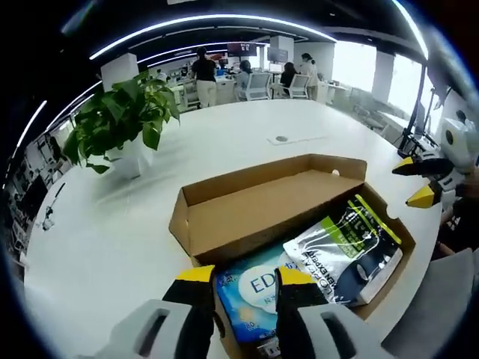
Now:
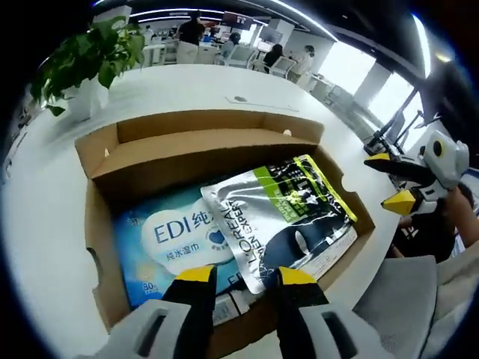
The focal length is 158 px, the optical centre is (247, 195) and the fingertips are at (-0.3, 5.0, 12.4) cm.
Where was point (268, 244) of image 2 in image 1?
[339, 279]
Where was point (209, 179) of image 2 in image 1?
[287, 235]
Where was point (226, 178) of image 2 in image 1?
[300, 232]
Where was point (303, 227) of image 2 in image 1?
[361, 259]
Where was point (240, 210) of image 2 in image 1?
[316, 257]
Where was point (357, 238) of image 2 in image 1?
[402, 257]
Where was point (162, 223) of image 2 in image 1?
[256, 276]
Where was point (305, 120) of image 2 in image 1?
[350, 159]
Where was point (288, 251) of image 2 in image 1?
[353, 280]
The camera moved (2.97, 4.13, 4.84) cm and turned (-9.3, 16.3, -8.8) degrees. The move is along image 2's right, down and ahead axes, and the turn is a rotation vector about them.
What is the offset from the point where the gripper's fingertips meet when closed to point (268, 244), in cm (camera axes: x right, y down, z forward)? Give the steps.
Match in image 1: (339, 279)
Lens distortion: too large to triangulate
Depth ≈ 13.7 cm
Right of the camera ≈ 1.9 cm
Down from the camera ≈ 4.4 cm
Offset = (right, down, depth) − fingertips = (1.9, 4.4, 13.7) − (-0.3, 5.0, 12.4) = (2.2, -0.6, 1.3) cm
Between the fingers? maybe
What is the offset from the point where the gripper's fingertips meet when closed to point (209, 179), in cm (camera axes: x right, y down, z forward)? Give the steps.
Match in image 1: (287, 235)
Lens distortion: too large to triangulate
Depth ≈ 17.3 cm
Right of the camera = (x − centre x) × depth / focal length = (209 − 247) × 17.3 / 158 = -4.2 cm
Down from the camera = (y − centre y) × depth / focal length = (179 − 195) × 17.3 / 158 = -1.8 cm
Offset = (right, down, depth) − fingertips = (-4.2, -1.8, 17.3) − (-0.3, 5.0, 12.4) = (-3.9, -6.8, 4.9) cm
Between the fingers? no
